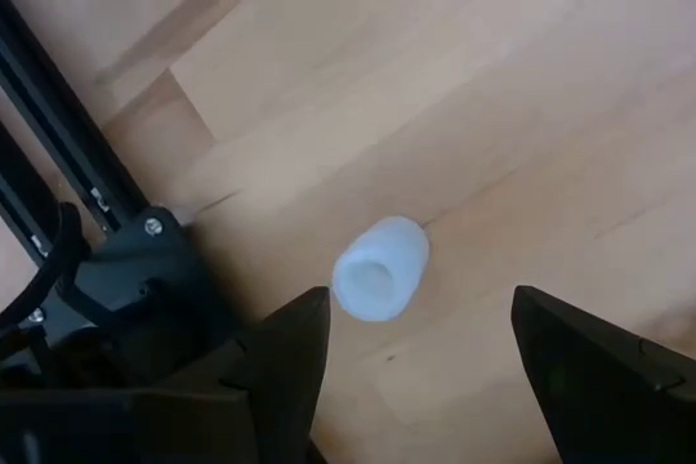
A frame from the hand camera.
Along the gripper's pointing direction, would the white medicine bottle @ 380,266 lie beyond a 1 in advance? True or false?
true
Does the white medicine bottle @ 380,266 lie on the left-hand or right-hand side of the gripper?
To line up with the white medicine bottle @ 380,266, the gripper must shift left.
